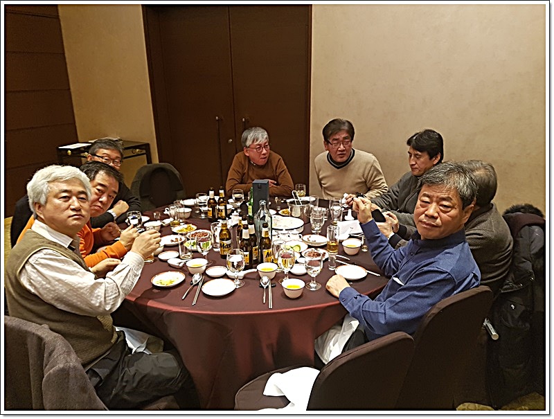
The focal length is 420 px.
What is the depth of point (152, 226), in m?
2.52
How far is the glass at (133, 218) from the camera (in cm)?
241.4
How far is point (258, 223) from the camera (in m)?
1.93
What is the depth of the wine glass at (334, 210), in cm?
258.7
